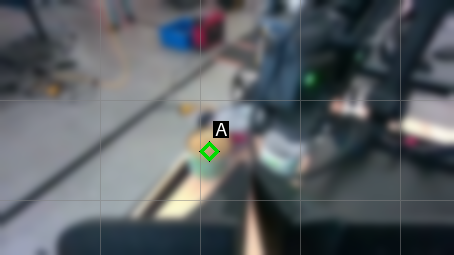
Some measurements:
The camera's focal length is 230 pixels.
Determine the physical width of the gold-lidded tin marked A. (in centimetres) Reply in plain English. The gold-lidded tin marked A has a width of 7 centimeters.
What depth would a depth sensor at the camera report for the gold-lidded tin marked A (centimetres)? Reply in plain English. The gold-lidded tin marked A sits 42 centimeters from the camera.
